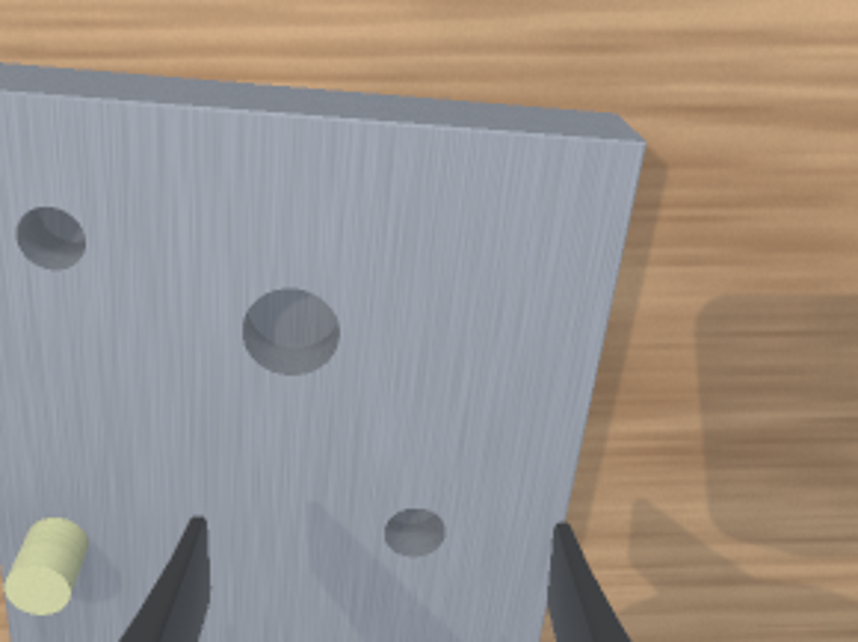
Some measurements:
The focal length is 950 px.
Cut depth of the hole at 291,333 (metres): 0.01
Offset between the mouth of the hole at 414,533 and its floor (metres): 0.01
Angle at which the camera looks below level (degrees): 63
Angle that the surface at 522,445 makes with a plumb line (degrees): 90
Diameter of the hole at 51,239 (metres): 0.01
